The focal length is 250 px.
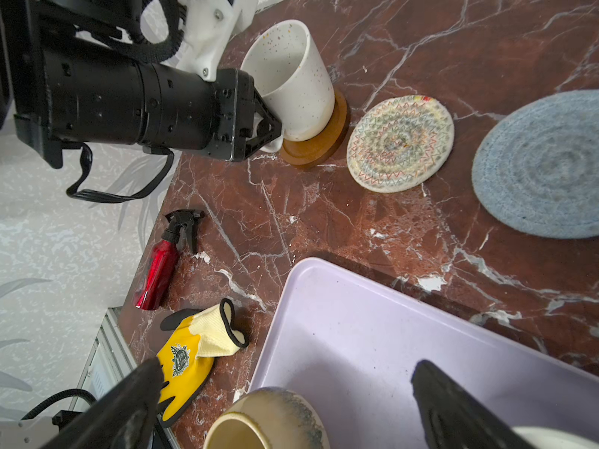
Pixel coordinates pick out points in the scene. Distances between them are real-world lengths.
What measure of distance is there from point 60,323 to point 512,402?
75.8cm

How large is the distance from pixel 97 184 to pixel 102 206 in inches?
1.82

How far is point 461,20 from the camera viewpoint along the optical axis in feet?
0.912

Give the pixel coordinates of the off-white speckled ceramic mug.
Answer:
(291, 78)

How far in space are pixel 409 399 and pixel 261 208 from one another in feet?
0.881

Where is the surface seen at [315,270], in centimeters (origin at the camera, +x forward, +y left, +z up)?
(29.6, -1.7, -5.0)

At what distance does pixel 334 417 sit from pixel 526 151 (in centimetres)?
27.3

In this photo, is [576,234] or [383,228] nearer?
[576,234]

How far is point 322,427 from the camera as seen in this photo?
9.02 inches

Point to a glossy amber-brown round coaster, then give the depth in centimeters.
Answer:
[328, 141], 32.1 centimeters

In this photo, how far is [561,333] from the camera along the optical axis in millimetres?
184

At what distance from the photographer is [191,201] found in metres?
0.492

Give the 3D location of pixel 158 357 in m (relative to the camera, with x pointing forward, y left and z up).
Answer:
(0.374, 0.217, -0.191)

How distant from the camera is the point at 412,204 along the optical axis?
25.9 cm

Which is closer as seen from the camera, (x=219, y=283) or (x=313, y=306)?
(x=313, y=306)

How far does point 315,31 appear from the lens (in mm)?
405

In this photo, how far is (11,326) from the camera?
1.512 feet

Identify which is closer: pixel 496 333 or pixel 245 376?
pixel 496 333

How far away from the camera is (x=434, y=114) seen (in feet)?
0.859
